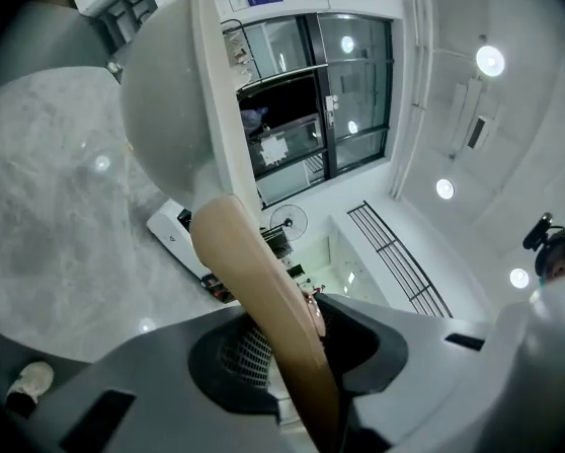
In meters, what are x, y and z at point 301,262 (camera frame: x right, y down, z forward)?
(0.707, 1.404, 5.739)

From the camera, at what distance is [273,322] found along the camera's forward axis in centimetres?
7.4

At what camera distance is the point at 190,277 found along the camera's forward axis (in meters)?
0.39

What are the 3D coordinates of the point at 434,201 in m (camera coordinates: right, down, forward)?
(4.133, -0.685, 3.005)

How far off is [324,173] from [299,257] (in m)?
3.05

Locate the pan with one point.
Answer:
(170, 119)

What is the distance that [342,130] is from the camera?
3018 mm

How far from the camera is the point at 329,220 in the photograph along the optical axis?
4652mm

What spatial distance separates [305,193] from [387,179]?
2.83 meters

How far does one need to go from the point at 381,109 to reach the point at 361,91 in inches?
34.20

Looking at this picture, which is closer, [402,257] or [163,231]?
[163,231]

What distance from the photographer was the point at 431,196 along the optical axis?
10.025 ft

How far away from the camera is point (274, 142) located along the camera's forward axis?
274.6cm

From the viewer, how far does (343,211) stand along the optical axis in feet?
14.96

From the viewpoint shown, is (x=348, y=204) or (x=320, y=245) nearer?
(x=348, y=204)

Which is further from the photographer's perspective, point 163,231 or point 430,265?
point 430,265

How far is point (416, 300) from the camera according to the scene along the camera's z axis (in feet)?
8.84

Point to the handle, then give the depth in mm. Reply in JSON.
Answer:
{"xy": [265, 303], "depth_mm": 75}

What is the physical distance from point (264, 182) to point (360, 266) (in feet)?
10.92
